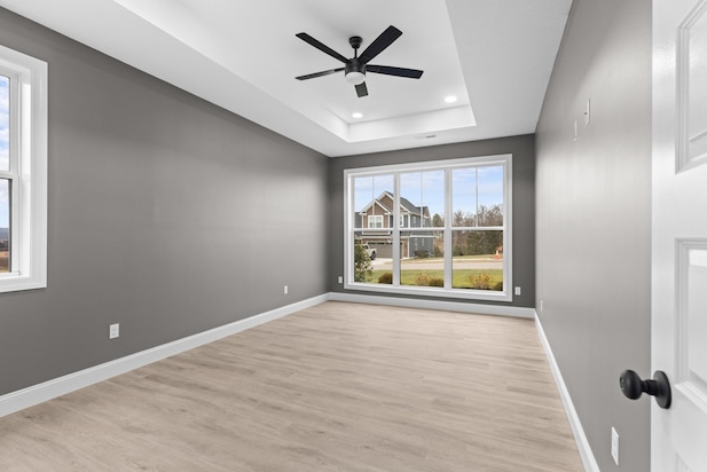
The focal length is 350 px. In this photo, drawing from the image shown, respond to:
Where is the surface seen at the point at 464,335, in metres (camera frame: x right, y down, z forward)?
(1.31, 1.17, 4.09)

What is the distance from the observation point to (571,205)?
7.22ft

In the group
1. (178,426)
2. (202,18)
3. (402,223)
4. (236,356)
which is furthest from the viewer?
(402,223)

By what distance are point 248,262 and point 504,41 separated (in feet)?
11.8

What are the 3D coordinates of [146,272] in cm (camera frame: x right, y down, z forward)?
(-193, 34, 323)

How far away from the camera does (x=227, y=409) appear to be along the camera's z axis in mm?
2363

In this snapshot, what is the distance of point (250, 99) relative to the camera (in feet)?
12.4

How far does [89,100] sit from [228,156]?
1.52m

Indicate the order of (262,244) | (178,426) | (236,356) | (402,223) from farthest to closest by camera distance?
(402,223)
(262,244)
(236,356)
(178,426)

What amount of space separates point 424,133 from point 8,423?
4.92m

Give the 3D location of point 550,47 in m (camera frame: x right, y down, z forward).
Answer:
(1.54, -1.48, 2.71)

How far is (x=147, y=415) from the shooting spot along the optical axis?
2295 mm

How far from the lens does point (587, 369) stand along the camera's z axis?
1.82 meters

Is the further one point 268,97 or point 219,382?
point 268,97

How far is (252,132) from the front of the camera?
14.9 ft

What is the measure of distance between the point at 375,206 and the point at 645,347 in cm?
528

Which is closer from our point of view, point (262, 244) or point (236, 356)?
point (236, 356)

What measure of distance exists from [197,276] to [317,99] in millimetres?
2580

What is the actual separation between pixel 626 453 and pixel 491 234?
439cm

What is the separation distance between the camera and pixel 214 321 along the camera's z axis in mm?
3963

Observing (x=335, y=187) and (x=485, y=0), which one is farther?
(x=335, y=187)

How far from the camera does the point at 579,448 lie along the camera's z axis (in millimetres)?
1899

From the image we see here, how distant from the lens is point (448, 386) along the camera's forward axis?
2704 mm
